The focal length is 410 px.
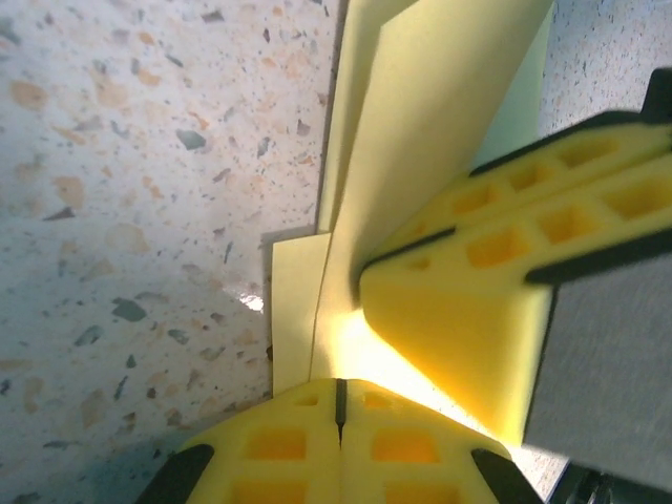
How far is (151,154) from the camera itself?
5.7 cm

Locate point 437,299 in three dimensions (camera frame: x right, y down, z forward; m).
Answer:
(0.018, 0.008, 0.071)

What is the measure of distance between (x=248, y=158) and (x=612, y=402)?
7.1 cm

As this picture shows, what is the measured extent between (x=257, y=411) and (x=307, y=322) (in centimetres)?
2.0

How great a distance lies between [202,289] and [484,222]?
54mm

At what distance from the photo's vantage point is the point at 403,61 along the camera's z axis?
8.3 cm

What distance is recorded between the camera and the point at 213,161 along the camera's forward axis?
63mm

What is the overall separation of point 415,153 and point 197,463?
2.87 inches

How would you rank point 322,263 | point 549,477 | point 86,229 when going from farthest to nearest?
point 549,477 → point 322,263 → point 86,229

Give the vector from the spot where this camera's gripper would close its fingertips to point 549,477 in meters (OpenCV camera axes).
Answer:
(0.154, 0.129, 0.200)

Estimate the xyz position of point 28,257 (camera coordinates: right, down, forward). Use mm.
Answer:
(-37, 1, 49)

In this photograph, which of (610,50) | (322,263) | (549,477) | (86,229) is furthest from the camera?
(549,477)

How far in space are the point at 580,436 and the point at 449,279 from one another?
0.118ft

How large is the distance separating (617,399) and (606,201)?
32 millimetres

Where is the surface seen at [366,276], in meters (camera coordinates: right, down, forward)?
(0.006, 0.005, 0.085)

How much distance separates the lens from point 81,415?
2.26 inches

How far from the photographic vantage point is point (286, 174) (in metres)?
0.073

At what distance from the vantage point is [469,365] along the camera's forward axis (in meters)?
0.072

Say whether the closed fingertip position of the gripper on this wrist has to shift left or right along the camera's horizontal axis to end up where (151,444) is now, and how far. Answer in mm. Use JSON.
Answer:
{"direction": "left", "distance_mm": 31}

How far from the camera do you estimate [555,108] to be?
0.509 feet

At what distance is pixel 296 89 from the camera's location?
71mm

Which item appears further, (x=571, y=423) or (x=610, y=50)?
(x=610, y=50)

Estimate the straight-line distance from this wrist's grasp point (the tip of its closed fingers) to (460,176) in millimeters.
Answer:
62

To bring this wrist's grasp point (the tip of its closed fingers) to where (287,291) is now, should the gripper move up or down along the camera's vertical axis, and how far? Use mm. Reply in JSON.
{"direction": "up", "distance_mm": 27}

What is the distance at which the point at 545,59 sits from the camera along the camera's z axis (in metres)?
0.138

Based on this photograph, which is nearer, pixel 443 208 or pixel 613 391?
pixel 613 391
